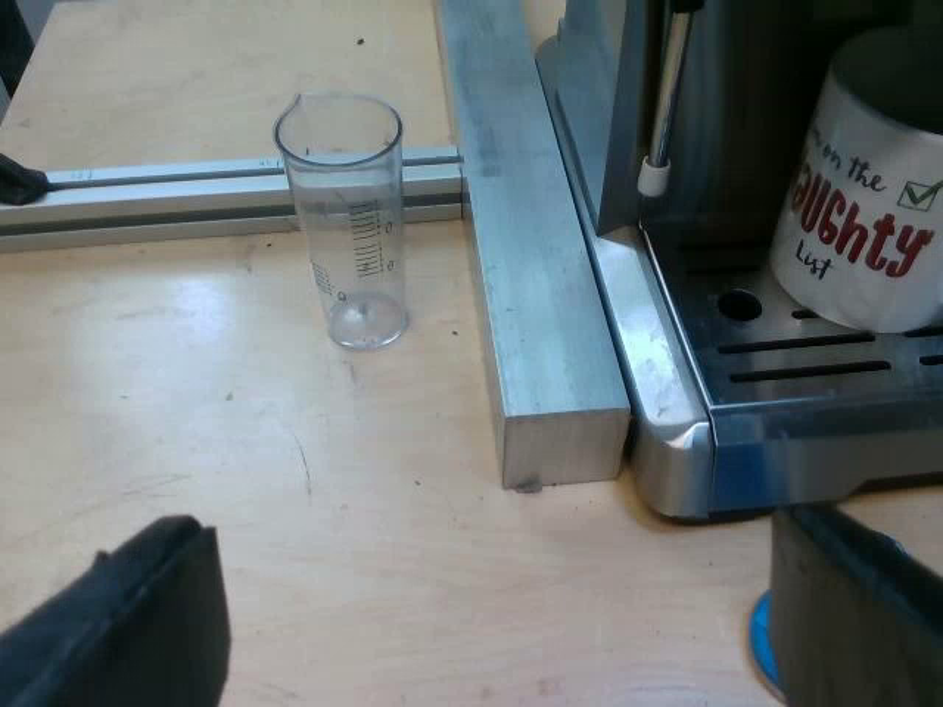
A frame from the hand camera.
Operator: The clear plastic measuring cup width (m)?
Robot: 0.043
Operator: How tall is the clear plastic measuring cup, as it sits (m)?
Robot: 0.110
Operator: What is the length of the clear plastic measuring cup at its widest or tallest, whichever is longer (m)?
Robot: 0.116
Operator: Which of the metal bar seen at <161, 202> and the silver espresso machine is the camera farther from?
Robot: metal bar
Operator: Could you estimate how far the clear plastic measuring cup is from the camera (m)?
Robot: 0.400
